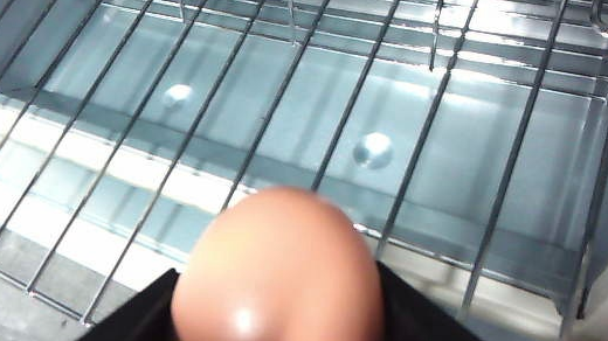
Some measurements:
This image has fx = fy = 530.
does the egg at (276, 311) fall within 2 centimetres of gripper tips No.
